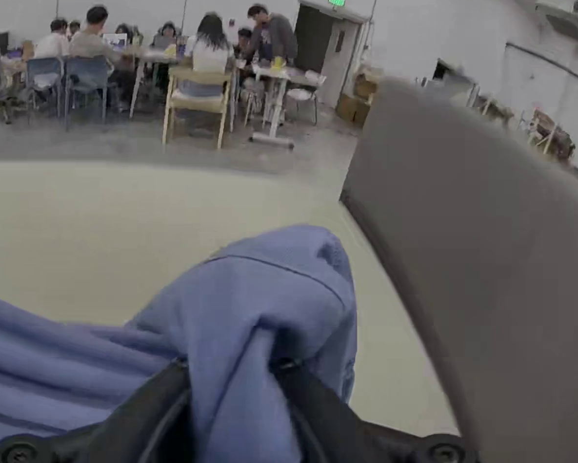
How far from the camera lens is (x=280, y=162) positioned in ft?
8.34

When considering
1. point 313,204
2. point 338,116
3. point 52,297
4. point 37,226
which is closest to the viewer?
point 52,297

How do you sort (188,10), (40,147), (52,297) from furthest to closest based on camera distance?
(188,10), (40,147), (52,297)

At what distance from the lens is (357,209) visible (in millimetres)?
995

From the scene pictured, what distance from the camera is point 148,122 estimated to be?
262.9cm

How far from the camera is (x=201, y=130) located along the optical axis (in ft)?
9.07

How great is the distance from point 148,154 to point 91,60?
1.13m

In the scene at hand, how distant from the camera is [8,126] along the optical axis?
189.0 centimetres

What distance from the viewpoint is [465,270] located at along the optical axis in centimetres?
55.1

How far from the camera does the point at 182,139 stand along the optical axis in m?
2.42

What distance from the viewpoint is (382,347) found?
57.7cm

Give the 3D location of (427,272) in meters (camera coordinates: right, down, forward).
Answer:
(0.359, 0.101, 0.664)

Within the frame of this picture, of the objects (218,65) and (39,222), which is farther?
(218,65)

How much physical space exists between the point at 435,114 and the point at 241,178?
0.69 m

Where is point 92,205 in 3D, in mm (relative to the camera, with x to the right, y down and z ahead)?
(-559, -77, 660)

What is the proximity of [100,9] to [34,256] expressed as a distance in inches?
95.64

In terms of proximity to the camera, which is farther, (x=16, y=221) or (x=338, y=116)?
(x=338, y=116)

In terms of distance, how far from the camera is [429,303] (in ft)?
2.10

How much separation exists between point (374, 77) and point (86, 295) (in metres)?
5.97

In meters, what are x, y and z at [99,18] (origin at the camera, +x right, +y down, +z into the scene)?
(-1.491, -1.862, 1.512)

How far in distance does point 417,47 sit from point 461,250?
6.91m

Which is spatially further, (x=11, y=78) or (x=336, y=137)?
(x=336, y=137)

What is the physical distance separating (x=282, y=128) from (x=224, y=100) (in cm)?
137.4
